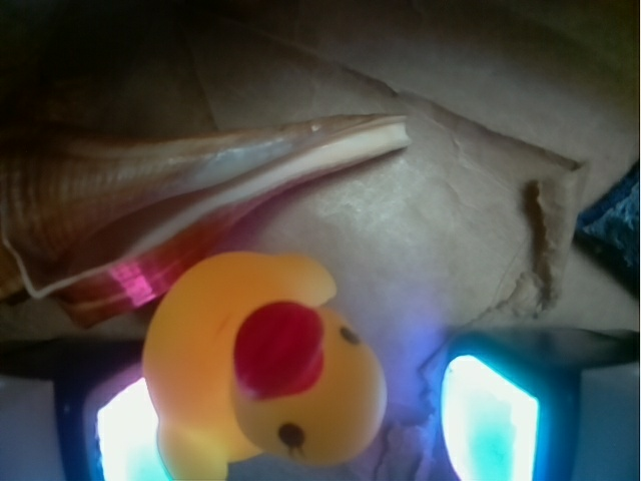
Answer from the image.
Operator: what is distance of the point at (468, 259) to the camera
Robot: 8 centimeters
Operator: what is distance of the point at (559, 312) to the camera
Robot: 7 centimeters
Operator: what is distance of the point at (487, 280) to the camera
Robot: 8 centimeters
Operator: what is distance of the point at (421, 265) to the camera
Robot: 8 centimeters
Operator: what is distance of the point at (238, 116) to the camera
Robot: 8 centimeters
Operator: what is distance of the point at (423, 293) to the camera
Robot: 8 centimeters
